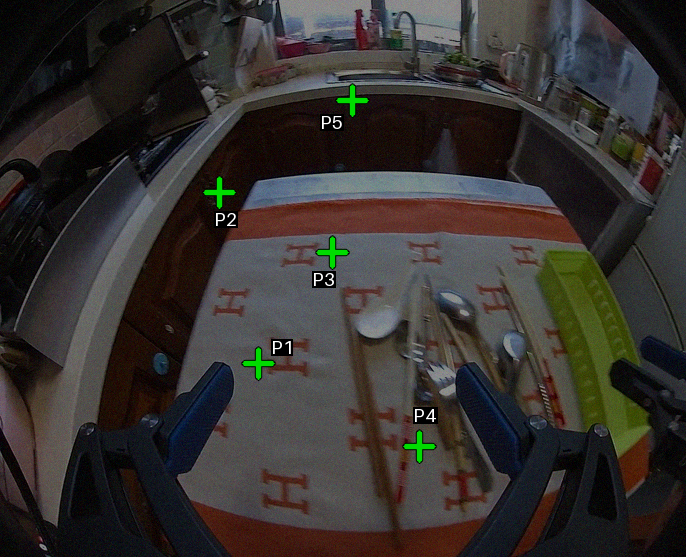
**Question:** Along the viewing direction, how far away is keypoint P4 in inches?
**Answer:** 8.4 inches

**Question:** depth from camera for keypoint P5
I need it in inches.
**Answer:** 29.0 inches

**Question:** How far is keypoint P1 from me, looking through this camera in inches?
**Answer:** 10.8 inches

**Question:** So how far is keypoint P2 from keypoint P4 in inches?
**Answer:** 27.1 inches

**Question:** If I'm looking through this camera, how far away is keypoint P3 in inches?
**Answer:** 14.3 inches

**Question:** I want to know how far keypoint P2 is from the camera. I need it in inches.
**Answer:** 23.8 inches

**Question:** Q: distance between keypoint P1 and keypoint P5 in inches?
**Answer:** 34.5 inches

